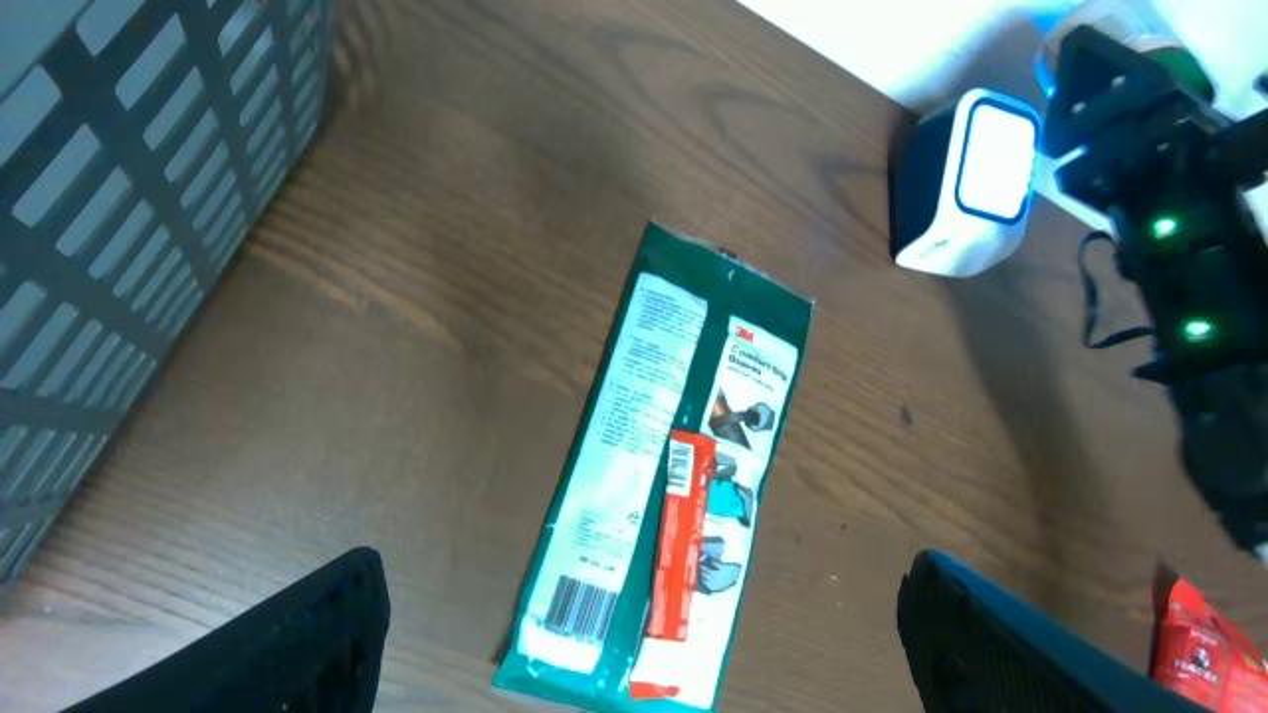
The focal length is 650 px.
With the camera turned upside down around its lens axis, which side of the red snack packet at column 1209, row 662 would the green pack be on, right or left?
A. left
B. right
B.
In standard image pixel coordinates, would the check x(the green pack) < x(the red snack packet at column 1209, row 662) pass?
A. no
B. yes
B.
